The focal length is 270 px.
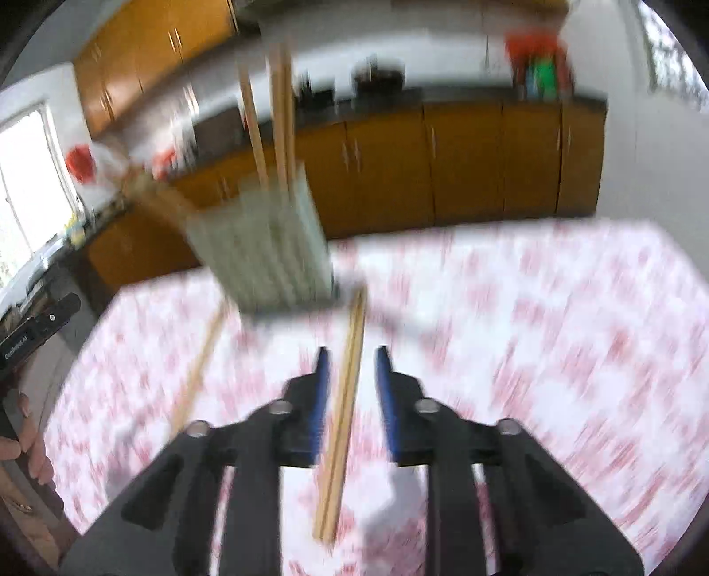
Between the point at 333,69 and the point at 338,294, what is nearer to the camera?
the point at 338,294

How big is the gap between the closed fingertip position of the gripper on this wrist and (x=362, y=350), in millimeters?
136

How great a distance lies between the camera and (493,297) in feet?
0.898

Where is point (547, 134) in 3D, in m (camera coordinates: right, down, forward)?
(1.038, -0.829, 0.997)

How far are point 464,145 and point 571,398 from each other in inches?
52.43

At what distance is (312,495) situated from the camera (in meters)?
0.164

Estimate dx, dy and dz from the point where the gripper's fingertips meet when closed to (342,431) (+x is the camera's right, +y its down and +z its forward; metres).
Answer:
(-0.010, 0.080, 0.073)

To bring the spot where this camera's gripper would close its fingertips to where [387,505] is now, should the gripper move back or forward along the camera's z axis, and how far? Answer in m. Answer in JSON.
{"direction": "forward", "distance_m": 0.019}

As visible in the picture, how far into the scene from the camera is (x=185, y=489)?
0.043m

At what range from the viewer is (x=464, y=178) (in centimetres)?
126.8

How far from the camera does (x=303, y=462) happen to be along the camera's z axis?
67 millimetres

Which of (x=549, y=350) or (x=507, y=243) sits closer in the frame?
(x=549, y=350)

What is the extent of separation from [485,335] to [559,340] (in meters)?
0.081

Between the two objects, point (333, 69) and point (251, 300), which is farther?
point (333, 69)

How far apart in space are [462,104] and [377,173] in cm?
58.1

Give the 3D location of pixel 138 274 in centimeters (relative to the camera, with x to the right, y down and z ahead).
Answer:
(-147.8, -10.4, 144.5)

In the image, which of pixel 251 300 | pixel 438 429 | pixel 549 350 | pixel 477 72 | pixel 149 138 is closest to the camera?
pixel 438 429

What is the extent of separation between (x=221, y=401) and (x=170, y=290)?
0.324 meters

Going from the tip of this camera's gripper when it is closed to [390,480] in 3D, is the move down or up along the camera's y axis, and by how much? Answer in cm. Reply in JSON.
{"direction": "down", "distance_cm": 10.4}

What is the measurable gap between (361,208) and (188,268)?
1.395 m

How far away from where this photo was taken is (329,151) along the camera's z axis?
4.077ft

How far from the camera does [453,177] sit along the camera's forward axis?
1.276 metres

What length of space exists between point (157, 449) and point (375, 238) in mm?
1491

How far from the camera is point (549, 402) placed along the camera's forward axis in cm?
16.9

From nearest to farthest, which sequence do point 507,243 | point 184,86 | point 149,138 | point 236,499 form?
point 236,499, point 507,243, point 184,86, point 149,138

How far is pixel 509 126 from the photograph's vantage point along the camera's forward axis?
1.032 meters

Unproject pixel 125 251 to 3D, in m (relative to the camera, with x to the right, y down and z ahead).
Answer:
(-1.520, -0.253, 1.339)
